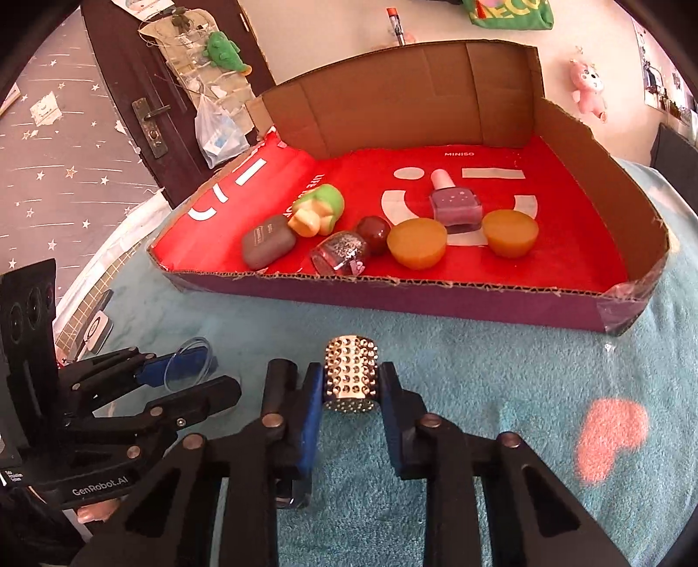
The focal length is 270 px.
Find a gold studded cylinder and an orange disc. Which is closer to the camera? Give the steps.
Gold studded cylinder: pixel (350, 355), depth ≈ 11.7 cm
Orange disc: pixel (418, 240), depth ≈ 15.3 cm
Comparison: 11.7 < 15.3
Answer: gold studded cylinder
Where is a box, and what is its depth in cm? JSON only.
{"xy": [466, 109], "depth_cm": 22.5}
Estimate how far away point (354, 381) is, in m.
0.110
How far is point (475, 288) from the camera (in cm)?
9.5
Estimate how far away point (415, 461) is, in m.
0.066
